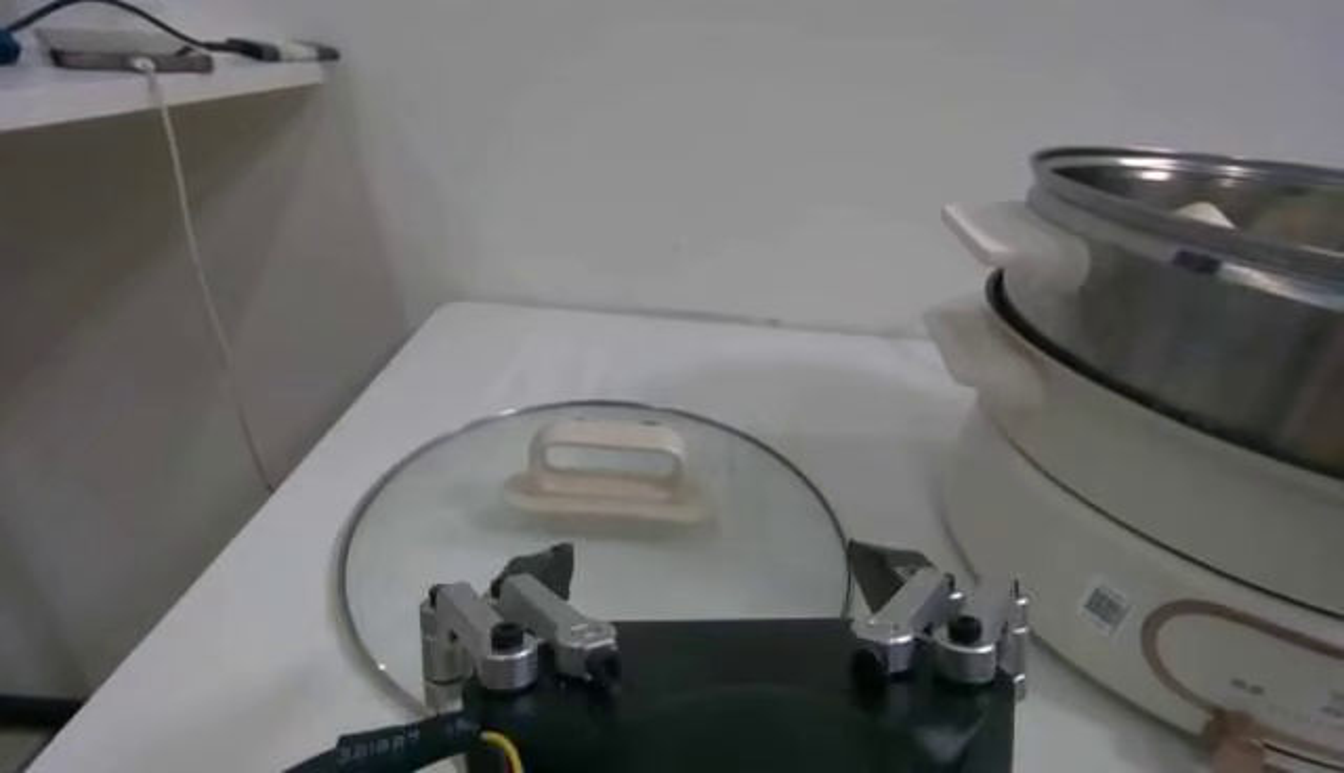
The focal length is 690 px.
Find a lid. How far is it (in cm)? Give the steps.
Location: (698, 521)
Opposite edges: (336, 589), (812, 483)
Span in the image = √((812 - 336)² + (589 - 483)²) = 488 px
Physical span ≈ 28.5 cm
Depth = focal length · physical span / span in the image = 690 · 28.5 / 488 = 40.3 cm
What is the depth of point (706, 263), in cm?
67.4
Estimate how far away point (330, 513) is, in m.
0.400
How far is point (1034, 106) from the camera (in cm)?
59.5
